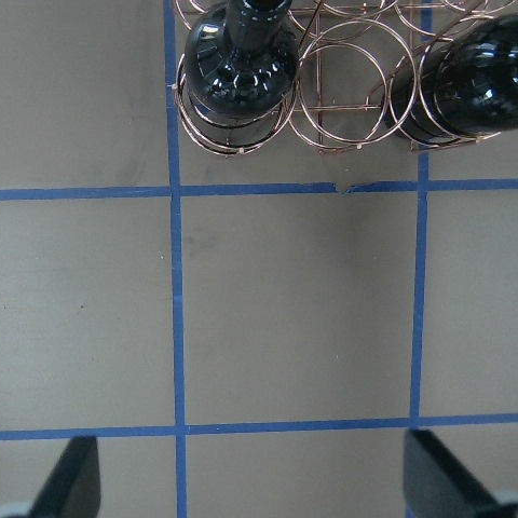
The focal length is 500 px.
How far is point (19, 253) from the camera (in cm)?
47.6
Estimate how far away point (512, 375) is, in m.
0.51
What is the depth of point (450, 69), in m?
0.33
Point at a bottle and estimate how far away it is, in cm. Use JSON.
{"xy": [241, 49], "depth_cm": 26.6}
